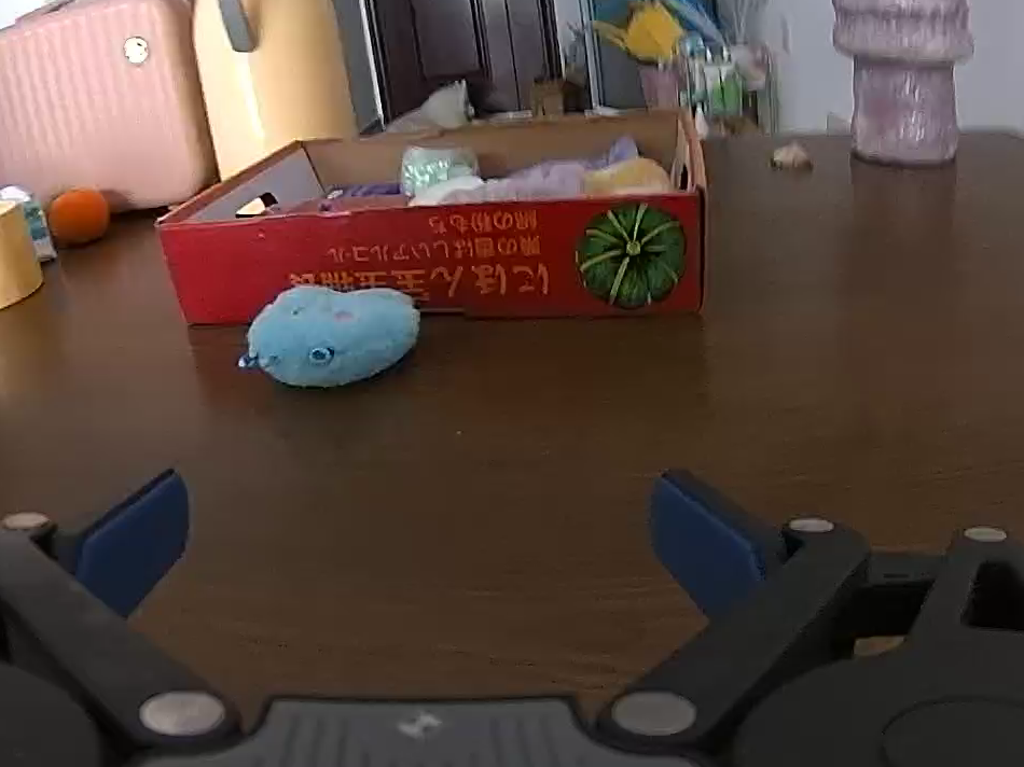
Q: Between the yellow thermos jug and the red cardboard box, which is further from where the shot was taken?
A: the yellow thermos jug
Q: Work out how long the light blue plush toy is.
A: about 89 millimeters
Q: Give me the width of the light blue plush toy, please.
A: about 50 millimeters
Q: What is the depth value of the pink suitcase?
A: about 774 millimeters
